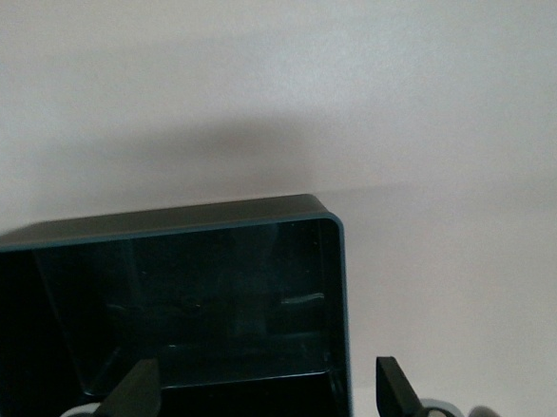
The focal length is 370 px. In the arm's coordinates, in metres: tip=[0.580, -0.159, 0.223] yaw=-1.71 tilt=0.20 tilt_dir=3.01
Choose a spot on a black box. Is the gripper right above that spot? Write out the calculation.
Black box: at (225, 292)
Where the gripper would land: (279, 215)
Error right in the image ≈ -0.062 m
Error up in the image ≈ -0.088 m
Image right, in the arm's axes = (cos(yaw), sin(yaw)) = (cos(-1.71), sin(-1.71)) = (-0.139, -0.990)
Image up, in the arm's axes = (-sin(yaw), cos(yaw)) = (0.990, -0.139)
Move = error right × image right + error up × image up = -0.062 × (-0.139, -0.990) + (-0.088) × (0.990, -0.139) = (-0.079, 0.074) m
New position = tip + move = (0.580, -0.159) + (-0.079, 0.074) = (0.501, -0.085) m
Distance to move = √((-0.079)² + 0.074²) = 0.108 m
Lined up (within 0.02 m)? 0.108 ≥ 0.02, so no
